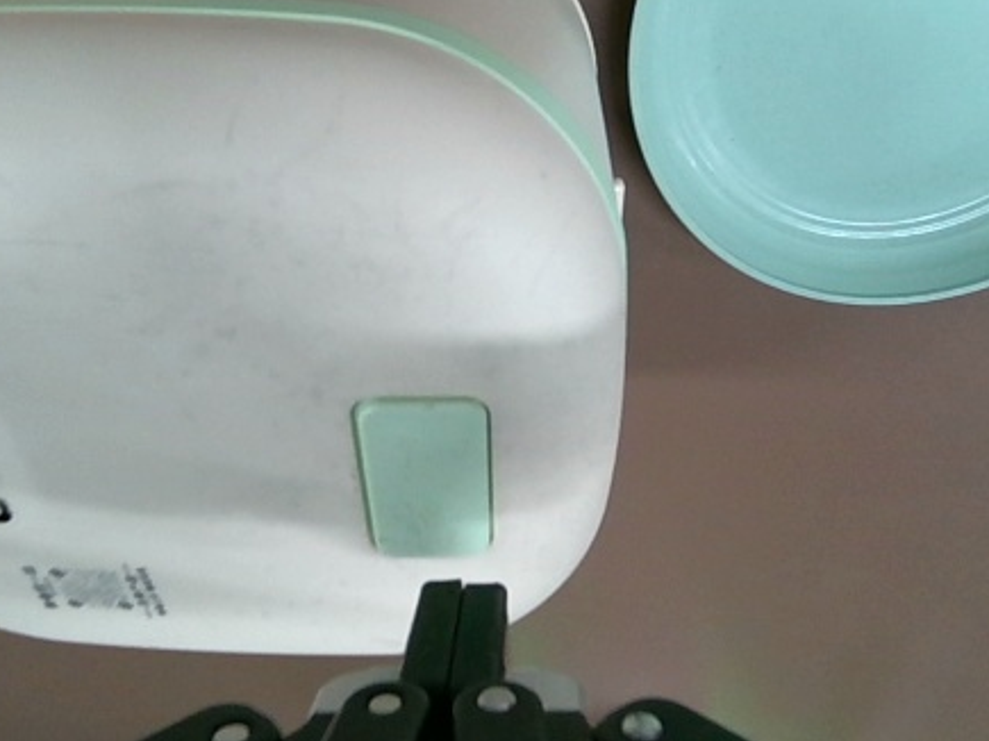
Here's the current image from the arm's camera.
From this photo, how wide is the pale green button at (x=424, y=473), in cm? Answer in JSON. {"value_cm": 2.6}
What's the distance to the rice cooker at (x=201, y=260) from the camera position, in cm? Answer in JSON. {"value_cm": 14.6}
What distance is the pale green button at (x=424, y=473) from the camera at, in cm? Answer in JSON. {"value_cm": 17.1}
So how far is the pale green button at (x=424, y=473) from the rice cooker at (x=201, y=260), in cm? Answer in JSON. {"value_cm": 5.9}
